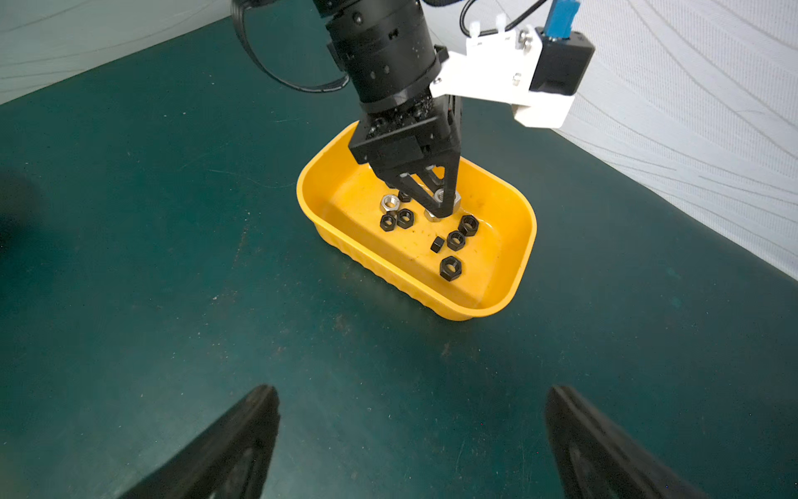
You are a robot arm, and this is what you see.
In the photo, does the silver nut near x=389, y=205 need to be moved right or left to come in line with the stationary gripper? Answer: Right
In this image, should the gripper shift left or right to narrow the gap between itself and the larger black nut near x=455, y=240? Answer: Right
